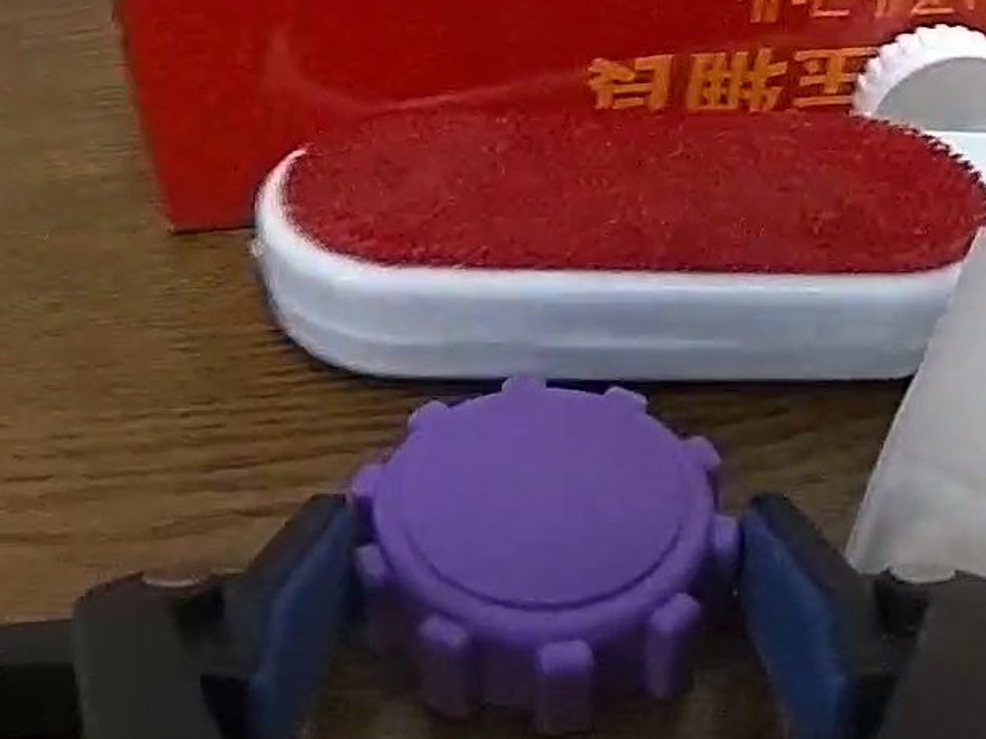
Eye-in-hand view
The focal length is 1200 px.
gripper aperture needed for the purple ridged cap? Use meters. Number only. 0.045
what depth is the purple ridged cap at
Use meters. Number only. 0.142
